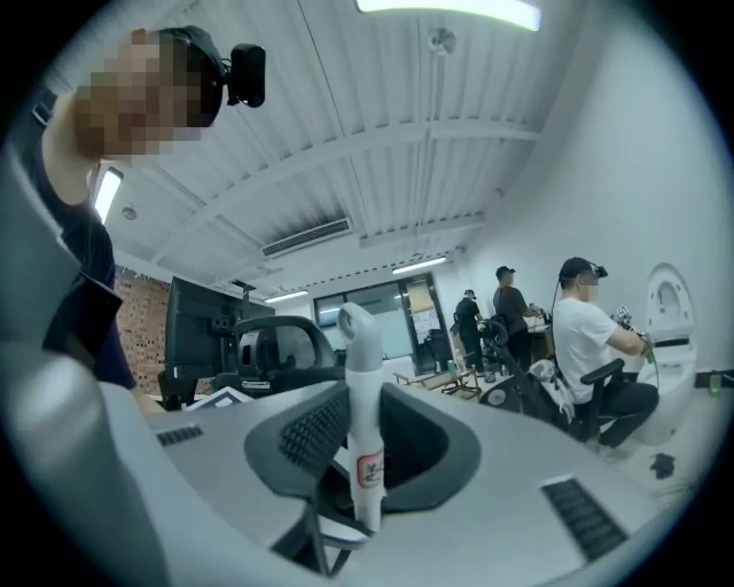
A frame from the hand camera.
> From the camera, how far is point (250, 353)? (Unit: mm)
Roughly 352 millimeters.
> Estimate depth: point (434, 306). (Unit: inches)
Point (434, 306) sits about 161.5 inches away.
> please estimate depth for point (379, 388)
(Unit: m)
0.094 meters, roughly.
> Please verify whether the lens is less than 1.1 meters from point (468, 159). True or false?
false
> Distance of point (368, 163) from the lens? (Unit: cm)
Roughly 164.6 centimeters.
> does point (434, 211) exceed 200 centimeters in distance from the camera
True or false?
true
